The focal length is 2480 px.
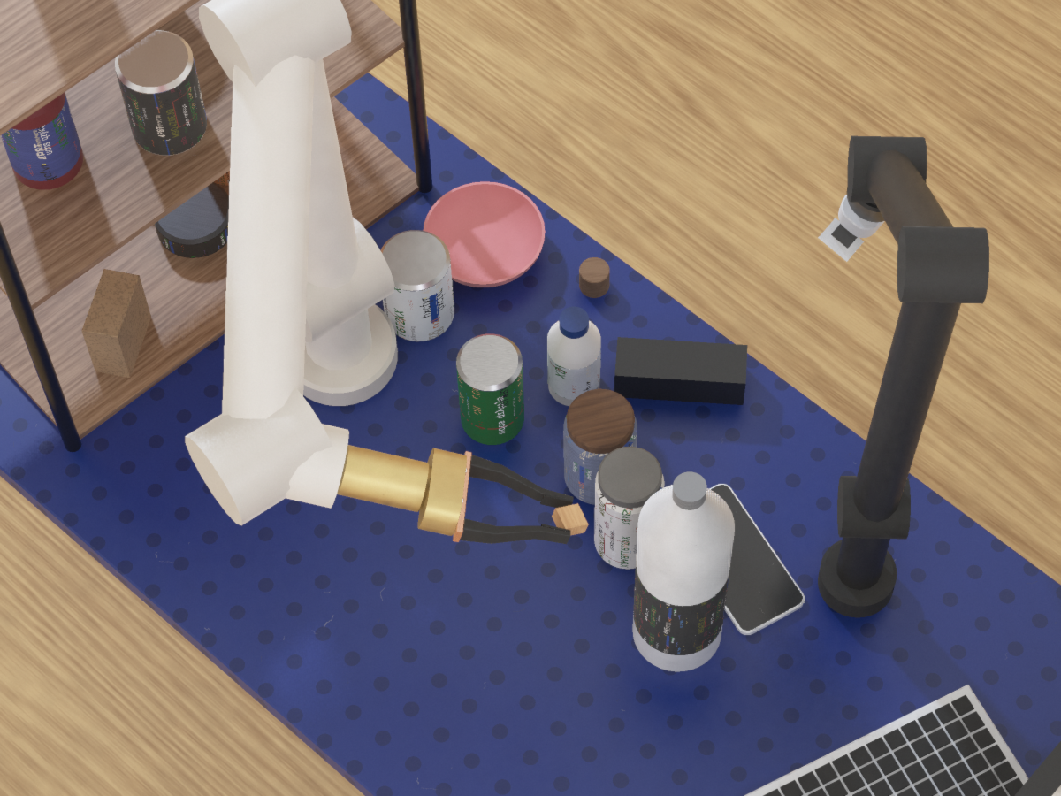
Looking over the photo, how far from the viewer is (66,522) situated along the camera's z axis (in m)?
2.522

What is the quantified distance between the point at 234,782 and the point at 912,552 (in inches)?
48.79

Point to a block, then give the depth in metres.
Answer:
(681, 371), 2.545 metres

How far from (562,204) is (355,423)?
4.316 feet

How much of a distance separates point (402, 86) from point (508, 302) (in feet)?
4.497

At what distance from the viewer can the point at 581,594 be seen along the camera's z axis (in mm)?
2474

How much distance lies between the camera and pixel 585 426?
7.956 feet

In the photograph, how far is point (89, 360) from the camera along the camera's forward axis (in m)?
2.605

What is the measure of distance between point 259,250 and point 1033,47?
7.075 ft

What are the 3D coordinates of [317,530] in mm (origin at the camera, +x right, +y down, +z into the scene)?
(-216, 134, 2513)

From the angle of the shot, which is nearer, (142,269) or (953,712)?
(953,712)

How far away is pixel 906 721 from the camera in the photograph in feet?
7.834

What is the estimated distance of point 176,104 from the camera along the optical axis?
92.47 inches

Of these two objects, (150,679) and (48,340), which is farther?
(150,679)

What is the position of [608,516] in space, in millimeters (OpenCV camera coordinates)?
(75, 114, 2392)

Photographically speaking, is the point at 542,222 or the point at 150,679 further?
the point at 150,679

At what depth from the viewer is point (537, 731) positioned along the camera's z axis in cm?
240.3

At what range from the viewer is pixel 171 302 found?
8.658 feet
